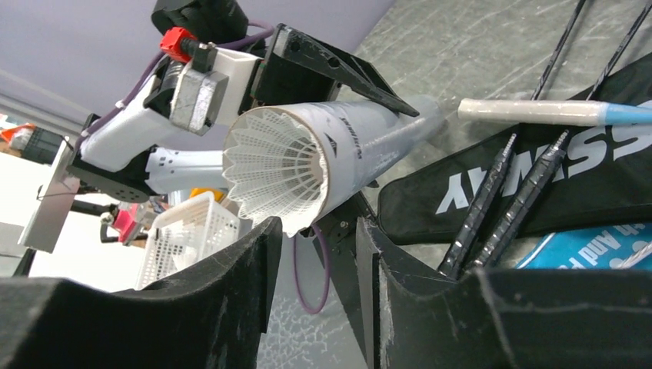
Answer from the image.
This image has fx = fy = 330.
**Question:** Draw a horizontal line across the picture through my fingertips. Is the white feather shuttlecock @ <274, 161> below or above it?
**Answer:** Above

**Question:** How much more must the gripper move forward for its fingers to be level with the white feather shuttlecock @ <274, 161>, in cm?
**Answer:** 4.6 cm

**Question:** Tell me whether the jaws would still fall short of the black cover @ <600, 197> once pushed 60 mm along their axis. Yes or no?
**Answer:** Yes

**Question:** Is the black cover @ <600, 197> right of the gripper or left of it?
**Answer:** Right

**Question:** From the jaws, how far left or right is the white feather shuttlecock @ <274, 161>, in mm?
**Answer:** Left: 26 mm

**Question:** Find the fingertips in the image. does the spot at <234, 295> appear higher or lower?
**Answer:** Lower

